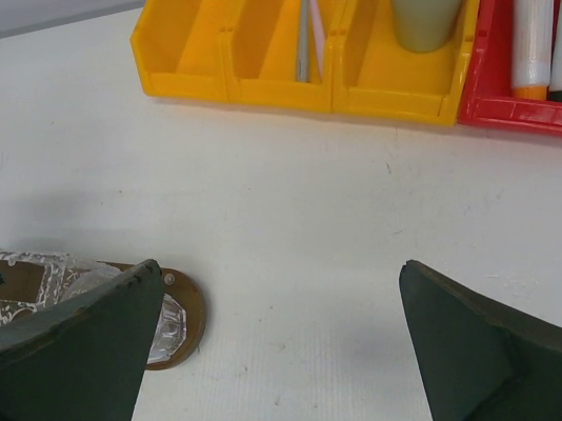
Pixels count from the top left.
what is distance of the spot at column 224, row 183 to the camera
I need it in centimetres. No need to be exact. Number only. 47
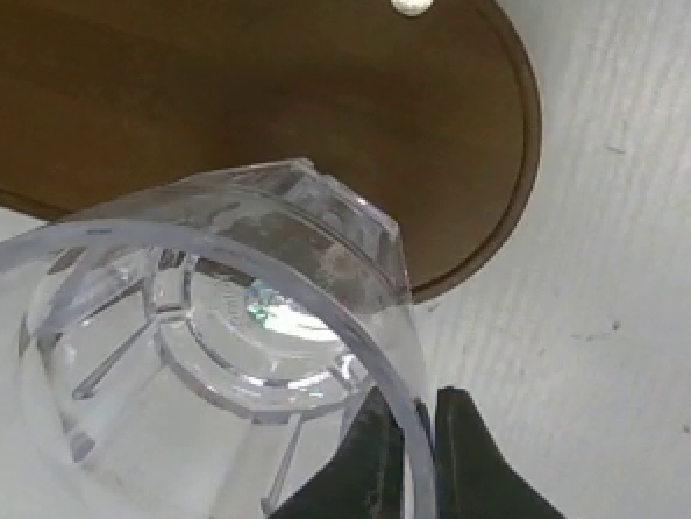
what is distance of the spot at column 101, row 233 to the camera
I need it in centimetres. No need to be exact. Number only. 14
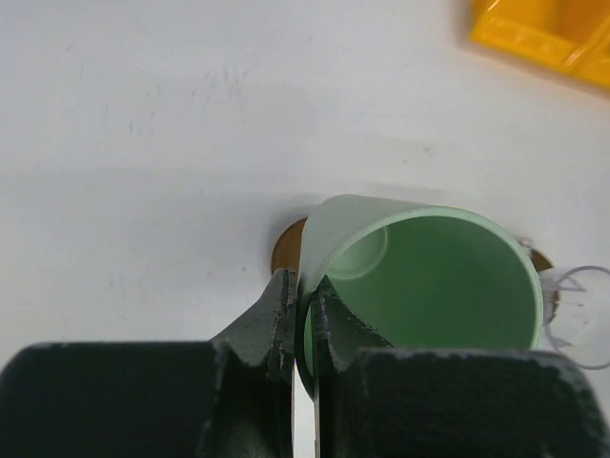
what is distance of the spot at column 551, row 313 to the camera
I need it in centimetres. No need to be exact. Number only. 37
